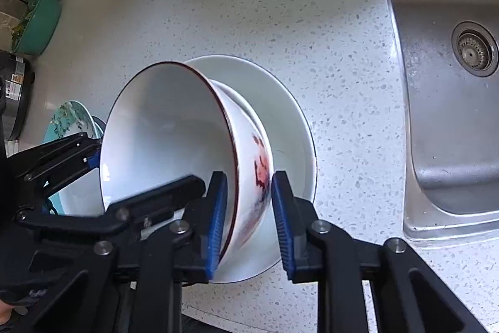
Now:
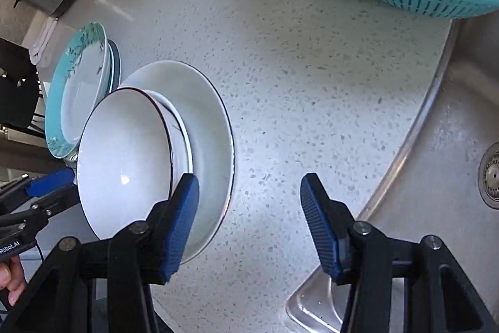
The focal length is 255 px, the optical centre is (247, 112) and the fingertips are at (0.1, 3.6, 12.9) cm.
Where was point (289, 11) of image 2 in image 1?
out of view
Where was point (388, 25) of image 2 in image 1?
out of view
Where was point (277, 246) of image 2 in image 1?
[361, 176]
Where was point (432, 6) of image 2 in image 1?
out of view
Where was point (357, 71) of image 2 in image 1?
[327, 7]
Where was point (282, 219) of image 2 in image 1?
[349, 151]
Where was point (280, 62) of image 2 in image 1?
[264, 35]
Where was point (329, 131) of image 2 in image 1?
[337, 58]
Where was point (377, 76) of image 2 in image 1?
[344, 3]
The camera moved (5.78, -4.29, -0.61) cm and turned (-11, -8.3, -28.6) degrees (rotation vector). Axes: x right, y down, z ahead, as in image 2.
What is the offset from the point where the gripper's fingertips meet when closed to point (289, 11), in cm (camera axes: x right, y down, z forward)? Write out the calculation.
In image 1: out of view, so can't triangulate
Depth by eye ≈ 21.4 cm
Right of the camera ≈ 3.8 cm
Down from the camera ≈ -9.1 cm
Offset = (right, down, depth) − fingertips = (3.8, -9.1, 21.4) − (0.1, 3.6, 12.9) = (3.7, -12.7, 8.5) cm
If I closed now, would that point be between the fingertips? no
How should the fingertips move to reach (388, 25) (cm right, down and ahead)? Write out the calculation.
In image 1: out of view, so can't triangulate
Depth by eye ≈ 17.2 cm
Right of the camera ≈ 11.2 cm
Down from the camera ≈ -6.9 cm
Offset = (right, down, depth) − fingertips = (11.2, -6.9, 17.2) − (0.1, 3.6, 12.9) = (11.1, -10.5, 4.3) cm
If I closed now, would that point be between the fingertips? no
